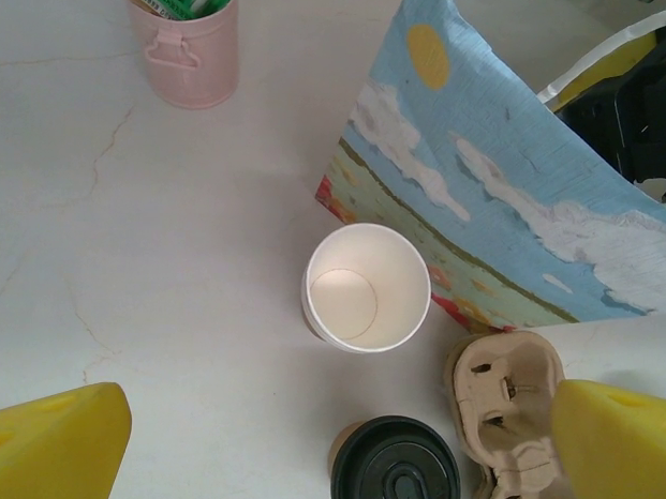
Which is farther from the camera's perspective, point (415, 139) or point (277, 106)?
point (277, 106)

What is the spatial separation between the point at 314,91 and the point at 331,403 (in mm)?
320

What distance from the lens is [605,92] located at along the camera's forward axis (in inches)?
6.52

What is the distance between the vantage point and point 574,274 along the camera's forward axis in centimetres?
23.2

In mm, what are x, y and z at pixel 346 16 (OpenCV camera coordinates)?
(16, -277, 496)

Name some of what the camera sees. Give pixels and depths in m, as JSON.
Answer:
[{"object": "lidless cup", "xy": [366, 286], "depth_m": 0.374}, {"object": "table", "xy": [278, 424], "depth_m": 0.359}]

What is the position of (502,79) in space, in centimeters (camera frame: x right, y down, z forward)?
(6.9, -7.0, 17.1)

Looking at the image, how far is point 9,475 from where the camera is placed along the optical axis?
62mm

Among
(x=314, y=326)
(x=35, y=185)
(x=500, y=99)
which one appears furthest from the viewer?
(x=35, y=185)

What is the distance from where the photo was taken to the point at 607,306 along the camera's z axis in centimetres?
24.0

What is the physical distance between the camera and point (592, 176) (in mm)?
173

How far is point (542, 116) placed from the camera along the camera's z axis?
0.170 m

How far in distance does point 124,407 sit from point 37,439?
0.090 ft

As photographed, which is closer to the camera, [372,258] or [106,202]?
[372,258]

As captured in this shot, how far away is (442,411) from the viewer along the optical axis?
391mm

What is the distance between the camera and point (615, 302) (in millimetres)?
233

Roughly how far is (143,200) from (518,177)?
1.060 ft

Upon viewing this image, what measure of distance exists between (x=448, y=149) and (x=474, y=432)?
228mm
